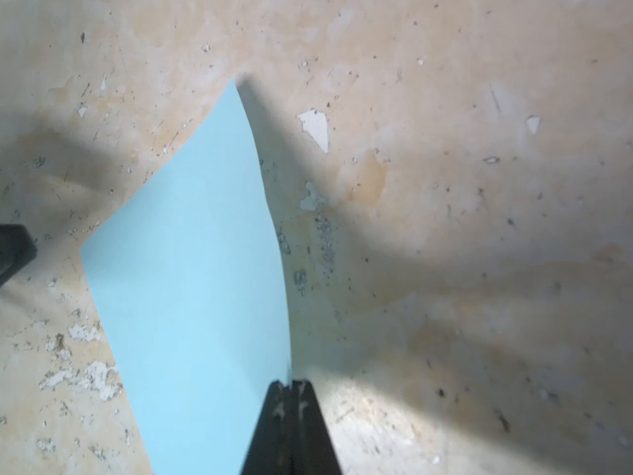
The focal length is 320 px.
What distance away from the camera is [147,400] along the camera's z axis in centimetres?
17.2

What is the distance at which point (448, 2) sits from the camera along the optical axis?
12.3 cm

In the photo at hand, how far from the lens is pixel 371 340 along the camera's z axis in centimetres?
13.5

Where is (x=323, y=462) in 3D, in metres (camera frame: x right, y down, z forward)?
(0.001, 0.040, 0.065)

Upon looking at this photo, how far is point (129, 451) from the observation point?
178 millimetres

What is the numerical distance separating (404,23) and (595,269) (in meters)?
0.103

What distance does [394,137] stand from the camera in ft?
0.428

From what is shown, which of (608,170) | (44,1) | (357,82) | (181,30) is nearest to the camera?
(608,170)

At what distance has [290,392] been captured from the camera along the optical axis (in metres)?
0.090

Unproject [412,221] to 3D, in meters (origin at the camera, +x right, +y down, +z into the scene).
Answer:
(0.036, -0.006, 0.129)

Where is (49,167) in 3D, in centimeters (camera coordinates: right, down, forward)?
(-18.5, -4.6, 20.2)

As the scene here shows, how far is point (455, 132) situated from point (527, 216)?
0.036 metres

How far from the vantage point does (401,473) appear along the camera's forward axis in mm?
133

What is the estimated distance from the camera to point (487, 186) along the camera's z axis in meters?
0.121

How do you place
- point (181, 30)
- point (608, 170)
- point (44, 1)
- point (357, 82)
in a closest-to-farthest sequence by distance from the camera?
point (608, 170)
point (357, 82)
point (181, 30)
point (44, 1)

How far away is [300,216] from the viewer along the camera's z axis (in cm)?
14.3

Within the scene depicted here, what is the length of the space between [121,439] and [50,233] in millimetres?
131

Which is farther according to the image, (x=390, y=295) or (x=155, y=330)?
(x=155, y=330)

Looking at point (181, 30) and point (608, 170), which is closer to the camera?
point (608, 170)

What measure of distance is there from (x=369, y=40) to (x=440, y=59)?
0.029 meters

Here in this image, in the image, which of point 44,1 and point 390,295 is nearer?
point 390,295

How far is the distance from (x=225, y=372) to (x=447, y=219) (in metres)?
0.116

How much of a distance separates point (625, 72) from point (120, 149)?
223mm
